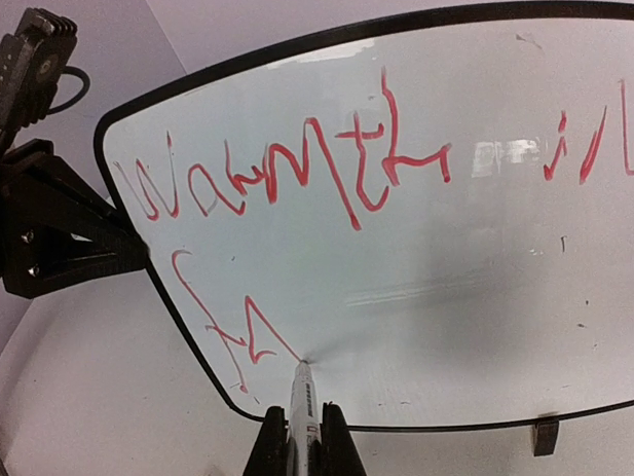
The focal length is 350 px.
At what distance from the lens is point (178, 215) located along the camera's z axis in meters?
0.148

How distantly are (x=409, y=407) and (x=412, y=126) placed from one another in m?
0.152

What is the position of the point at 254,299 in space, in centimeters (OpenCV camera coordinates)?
(-2.9, 2.9, 16.2)

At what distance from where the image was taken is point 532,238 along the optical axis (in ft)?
0.380

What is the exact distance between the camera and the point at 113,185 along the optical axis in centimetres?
14.8

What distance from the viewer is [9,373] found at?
1.162ft

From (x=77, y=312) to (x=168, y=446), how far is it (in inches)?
9.94

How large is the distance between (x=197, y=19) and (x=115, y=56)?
6.70 inches

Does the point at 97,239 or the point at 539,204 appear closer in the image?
the point at 539,204

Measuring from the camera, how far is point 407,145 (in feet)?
0.365

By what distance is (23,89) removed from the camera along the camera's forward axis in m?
0.107

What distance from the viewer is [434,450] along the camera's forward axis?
7.52 inches

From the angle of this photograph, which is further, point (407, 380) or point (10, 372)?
point (10, 372)

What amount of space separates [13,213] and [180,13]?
0.611m

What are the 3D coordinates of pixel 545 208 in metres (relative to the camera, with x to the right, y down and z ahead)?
(0.082, -0.011, 0.109)

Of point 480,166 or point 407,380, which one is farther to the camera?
point 407,380

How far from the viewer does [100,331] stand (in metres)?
0.350
